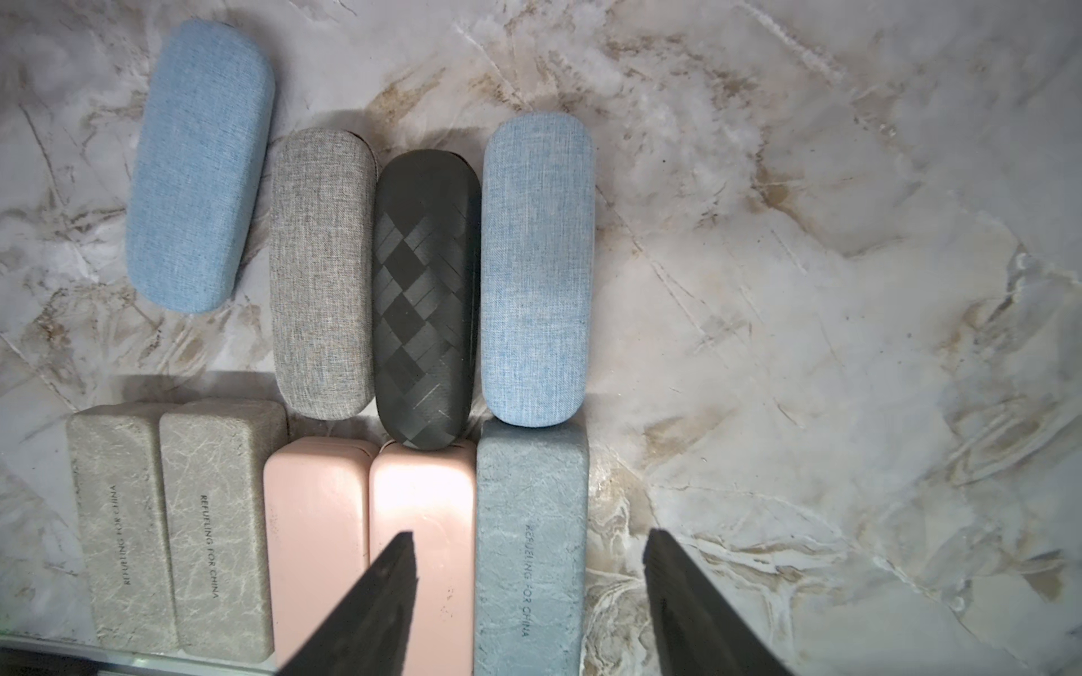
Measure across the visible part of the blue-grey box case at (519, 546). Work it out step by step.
Actual span ≈ 6.4 cm
Edge pixels: (475, 546), (585, 548)
Span in pixels = √((585 − 475)² + (548 − 546)²) = 110 px
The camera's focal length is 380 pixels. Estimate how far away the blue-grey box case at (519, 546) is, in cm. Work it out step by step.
Distance = focal length × actual span / span in pixels = 380 × 6.4 / 110 = 22.1 cm
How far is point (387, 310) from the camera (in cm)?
21.3
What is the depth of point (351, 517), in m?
0.235
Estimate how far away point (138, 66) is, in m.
0.252
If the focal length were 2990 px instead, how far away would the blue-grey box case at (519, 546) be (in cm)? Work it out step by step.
Distance = focal length × actual span / span in pixels = 2990 × 6.4 / 110 = 174.0 cm
